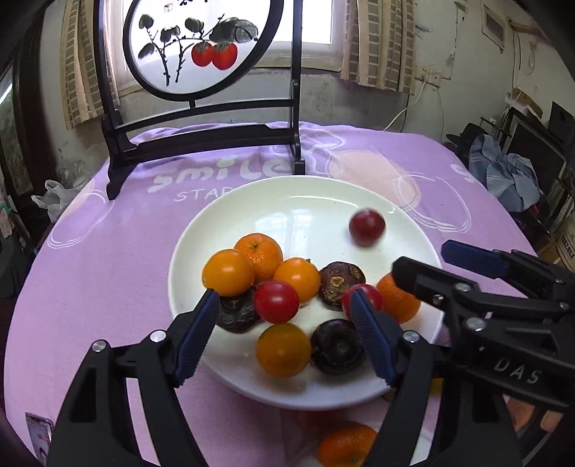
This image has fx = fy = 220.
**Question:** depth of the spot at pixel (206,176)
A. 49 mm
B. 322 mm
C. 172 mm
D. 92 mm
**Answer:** B

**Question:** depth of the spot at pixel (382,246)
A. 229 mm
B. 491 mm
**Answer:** A

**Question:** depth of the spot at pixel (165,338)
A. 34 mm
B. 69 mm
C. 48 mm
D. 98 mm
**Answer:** B

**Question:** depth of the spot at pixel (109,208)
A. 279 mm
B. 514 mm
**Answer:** A

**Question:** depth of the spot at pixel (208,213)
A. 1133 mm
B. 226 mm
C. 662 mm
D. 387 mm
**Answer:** B

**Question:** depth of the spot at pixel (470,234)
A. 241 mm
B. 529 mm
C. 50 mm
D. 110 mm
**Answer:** A

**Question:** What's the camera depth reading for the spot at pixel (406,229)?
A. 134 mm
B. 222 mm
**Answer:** B

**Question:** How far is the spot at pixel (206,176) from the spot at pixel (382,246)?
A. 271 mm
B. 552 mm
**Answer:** A

